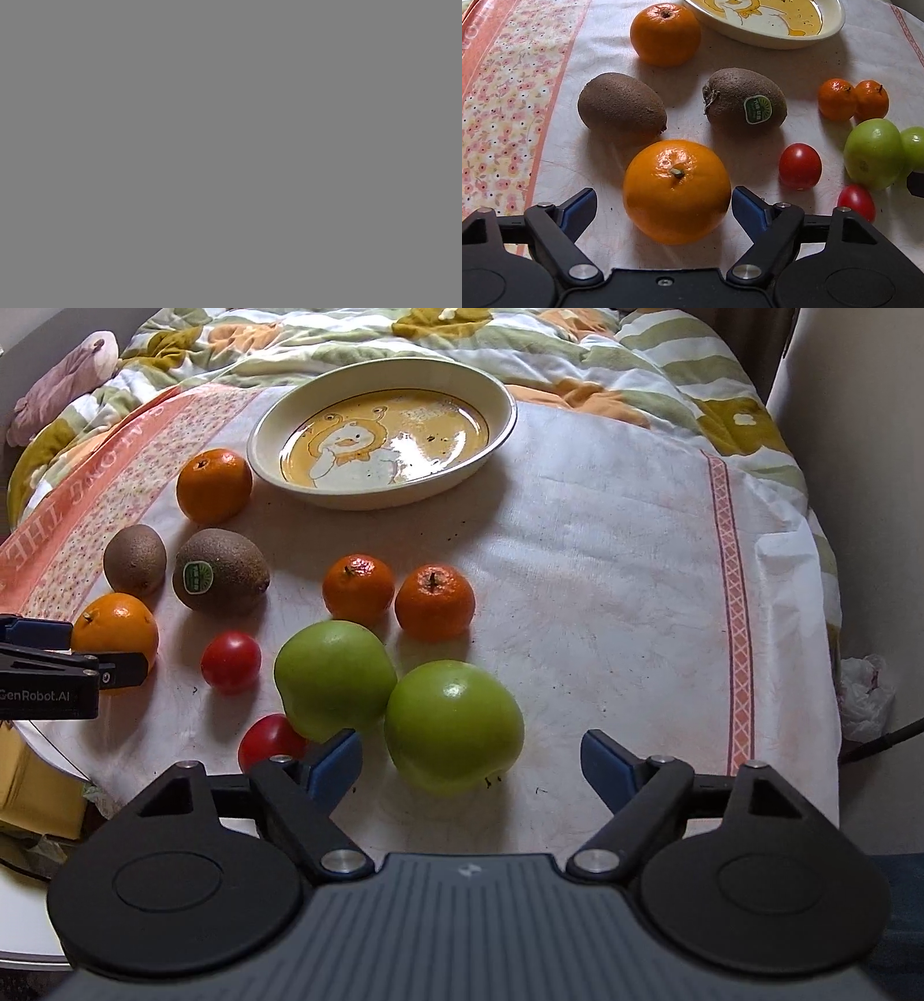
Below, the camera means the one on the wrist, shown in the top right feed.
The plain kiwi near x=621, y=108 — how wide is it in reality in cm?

About 6.1 centimetres, judging by the image.

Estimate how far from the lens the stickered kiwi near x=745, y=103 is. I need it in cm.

Looks like 17.2 centimetres.

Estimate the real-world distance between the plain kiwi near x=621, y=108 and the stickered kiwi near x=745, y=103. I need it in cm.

~7.9 centimetres

